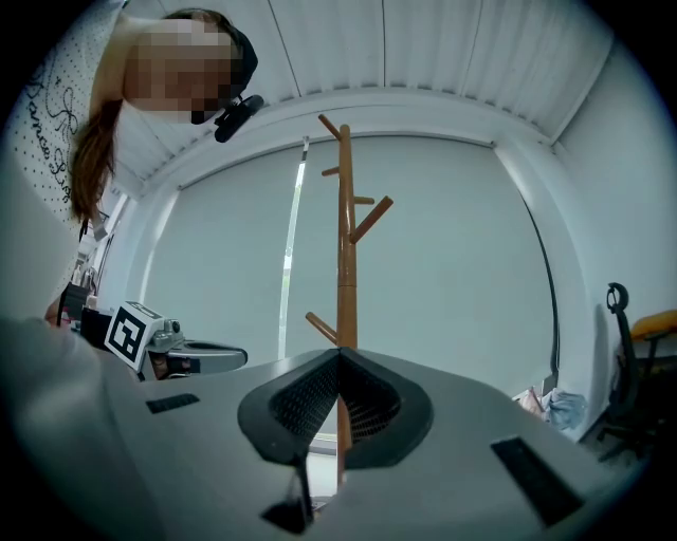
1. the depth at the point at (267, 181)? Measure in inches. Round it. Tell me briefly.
Depth: 42 inches.
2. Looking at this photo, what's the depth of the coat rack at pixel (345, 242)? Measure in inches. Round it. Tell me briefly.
Somewhere near 11 inches.
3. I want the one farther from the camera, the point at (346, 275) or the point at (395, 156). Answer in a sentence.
That's the point at (395, 156).
